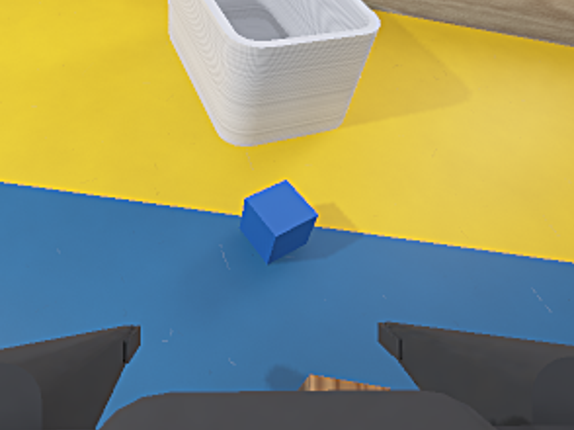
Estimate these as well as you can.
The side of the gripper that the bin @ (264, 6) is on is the right.
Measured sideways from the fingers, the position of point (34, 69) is 17cm left.
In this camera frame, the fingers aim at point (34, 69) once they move up.
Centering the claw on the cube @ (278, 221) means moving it 2cm right and 4cm up.
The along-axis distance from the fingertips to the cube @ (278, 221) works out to 7cm.
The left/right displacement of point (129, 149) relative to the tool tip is 8cm left.
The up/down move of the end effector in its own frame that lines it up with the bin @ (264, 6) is 23cm up.
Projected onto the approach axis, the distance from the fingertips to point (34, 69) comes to 18cm.
